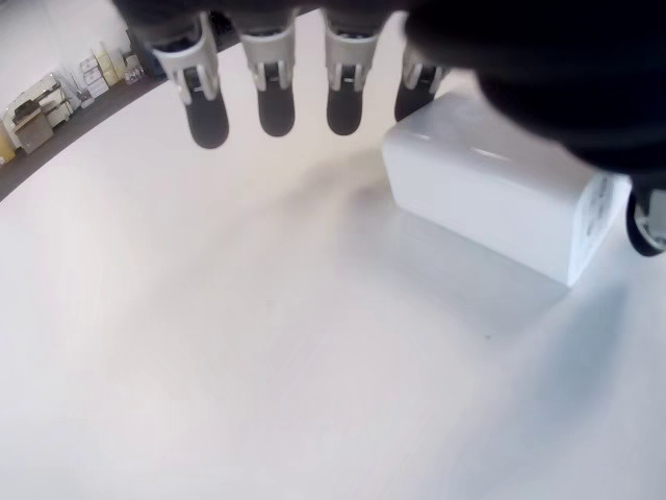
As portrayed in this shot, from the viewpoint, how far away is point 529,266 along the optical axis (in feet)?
0.340

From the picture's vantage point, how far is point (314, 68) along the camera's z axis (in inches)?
11.56

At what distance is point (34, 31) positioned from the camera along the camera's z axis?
3.472 m

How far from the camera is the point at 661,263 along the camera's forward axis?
88 mm

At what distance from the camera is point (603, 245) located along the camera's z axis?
0.328 ft

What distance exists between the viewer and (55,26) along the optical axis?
3.675 meters

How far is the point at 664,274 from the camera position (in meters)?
0.085
